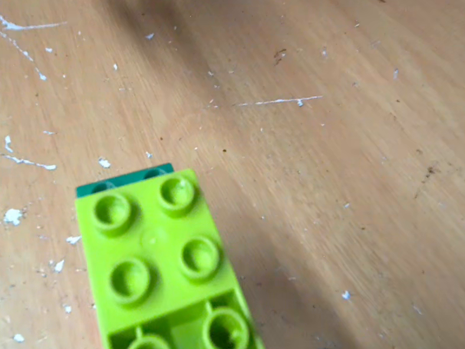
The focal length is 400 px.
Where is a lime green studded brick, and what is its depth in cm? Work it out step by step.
Pixel: (181, 341)
Edge pixels: (97, 316), (239, 287)
Apparent size = √((239 − 97)² + (316 − 287)²) = 145 px
Actual size ≈ 3.4 cm
Depth = focal length × actual size / apparent size = 400 × 3.4 / 145 = 9.4 cm
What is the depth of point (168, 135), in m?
0.23
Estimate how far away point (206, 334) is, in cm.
8.7
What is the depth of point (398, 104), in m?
0.26
